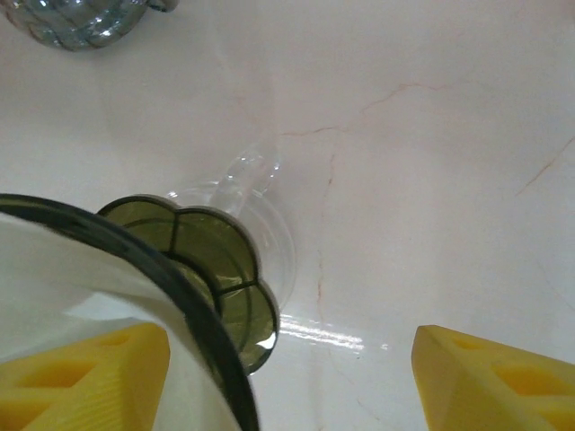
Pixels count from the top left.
I'd like to know the distance between the spot at pixel (308, 411) and the spot at pixel (343, 260). Report lengths in cm. Number only.
11.5
is the camera less than 20 cm away from the spot at pixel (343, 260)
Return a boolean.
False
Estimate, in the real 3D scene, the distance from the spot at pixel (431, 71) to the spot at pixel (404, 383). Report lengths in cm. Number only.
21.2
Pick the nearer of the spot at pixel (178, 274) and the spot at pixel (308, 411).
spot at pixel (178, 274)
i need the depth for the spot at pixel (431, 71)
Report lengths in cm. Number only.
22.4
Answer this for the image: the spot at pixel (404, 383) closer to the camera than the spot at pixel (491, 349)? Return a boolean.
False
